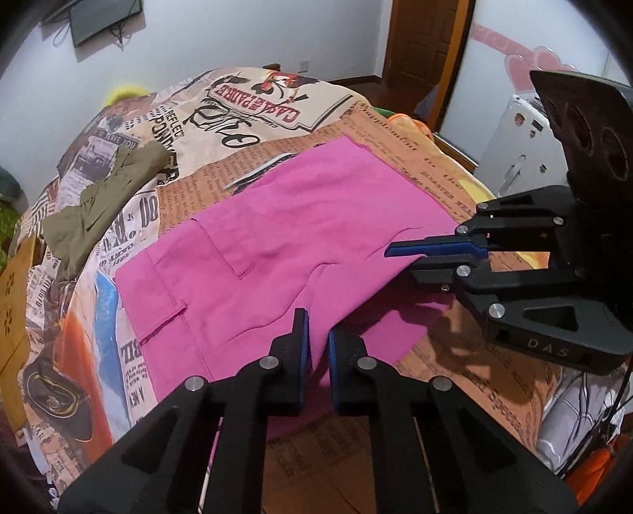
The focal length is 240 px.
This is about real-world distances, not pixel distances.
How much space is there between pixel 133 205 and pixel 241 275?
0.250m

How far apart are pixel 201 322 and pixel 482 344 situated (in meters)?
0.190

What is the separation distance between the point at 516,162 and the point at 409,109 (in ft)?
4.214

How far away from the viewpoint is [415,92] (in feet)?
5.387

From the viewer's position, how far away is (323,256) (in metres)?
0.181

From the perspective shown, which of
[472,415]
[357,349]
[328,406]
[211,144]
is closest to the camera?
[472,415]

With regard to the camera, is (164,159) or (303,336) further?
(164,159)

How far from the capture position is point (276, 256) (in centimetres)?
17.8

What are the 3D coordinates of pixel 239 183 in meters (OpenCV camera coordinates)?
(-0.107, -0.098, 0.313)

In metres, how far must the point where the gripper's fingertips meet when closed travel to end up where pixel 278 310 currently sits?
0.028

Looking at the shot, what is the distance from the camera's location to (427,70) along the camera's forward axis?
1.402 metres

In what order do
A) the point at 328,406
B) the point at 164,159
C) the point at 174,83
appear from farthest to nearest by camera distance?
the point at 174,83, the point at 164,159, the point at 328,406

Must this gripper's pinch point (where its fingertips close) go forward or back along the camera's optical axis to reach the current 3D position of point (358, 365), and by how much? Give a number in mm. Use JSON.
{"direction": "back", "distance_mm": 56}

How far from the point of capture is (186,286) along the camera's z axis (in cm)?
15.6

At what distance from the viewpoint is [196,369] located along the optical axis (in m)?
0.115

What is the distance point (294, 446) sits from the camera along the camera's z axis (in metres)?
0.101

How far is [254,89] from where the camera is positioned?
0.443 metres

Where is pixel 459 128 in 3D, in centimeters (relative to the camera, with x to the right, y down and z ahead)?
(79.8, -71.0, 106.5)

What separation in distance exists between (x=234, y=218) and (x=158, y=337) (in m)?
0.113

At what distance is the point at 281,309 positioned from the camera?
14.6 centimetres

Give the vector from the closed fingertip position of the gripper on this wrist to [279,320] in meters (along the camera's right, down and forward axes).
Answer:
(-0.022, 0.005, 0.010)

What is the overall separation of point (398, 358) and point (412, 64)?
227.5 cm

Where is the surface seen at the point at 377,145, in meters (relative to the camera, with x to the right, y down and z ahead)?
(0.099, -0.180, 0.364)

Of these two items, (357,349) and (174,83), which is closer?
(357,349)

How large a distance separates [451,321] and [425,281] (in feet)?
0.223

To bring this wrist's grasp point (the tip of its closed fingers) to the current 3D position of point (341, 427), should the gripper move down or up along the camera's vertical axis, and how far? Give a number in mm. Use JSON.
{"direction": "down", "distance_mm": 60}

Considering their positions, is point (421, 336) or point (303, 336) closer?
point (303, 336)
